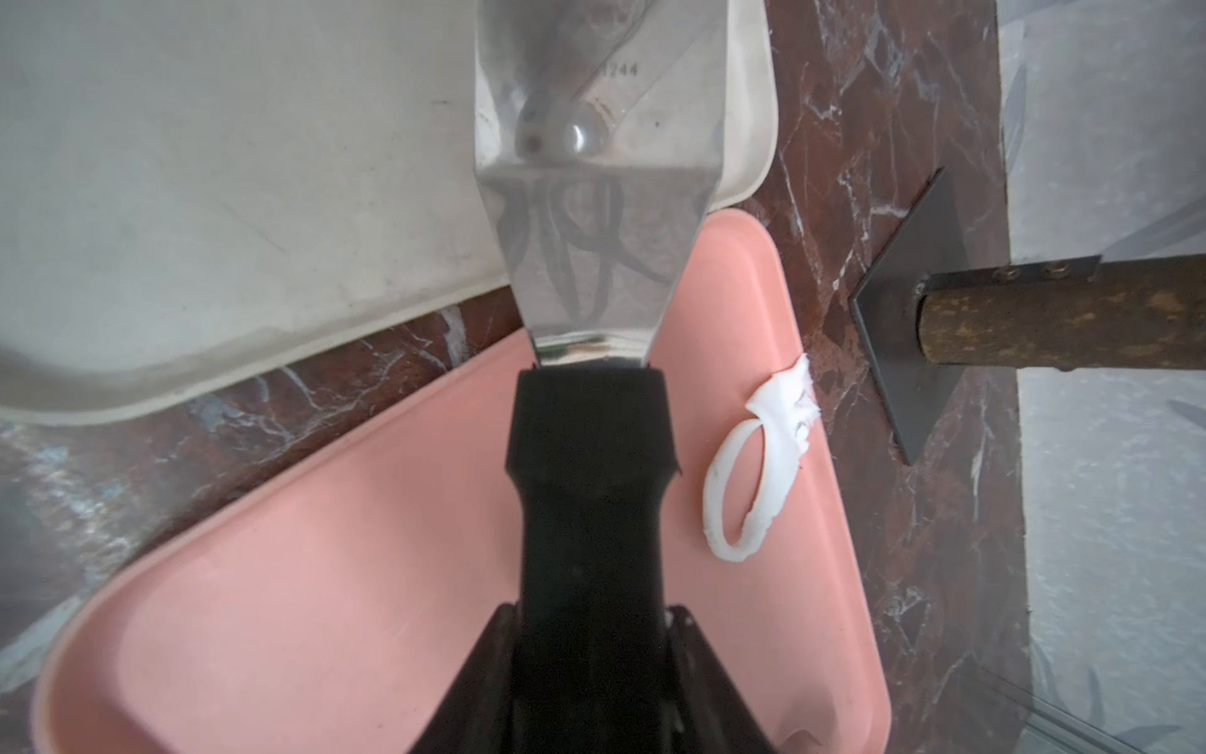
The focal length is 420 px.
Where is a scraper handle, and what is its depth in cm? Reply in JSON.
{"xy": [613, 679], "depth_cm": 6.8}
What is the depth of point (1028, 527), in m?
0.502
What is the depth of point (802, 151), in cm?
22.1
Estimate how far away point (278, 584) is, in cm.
11.8
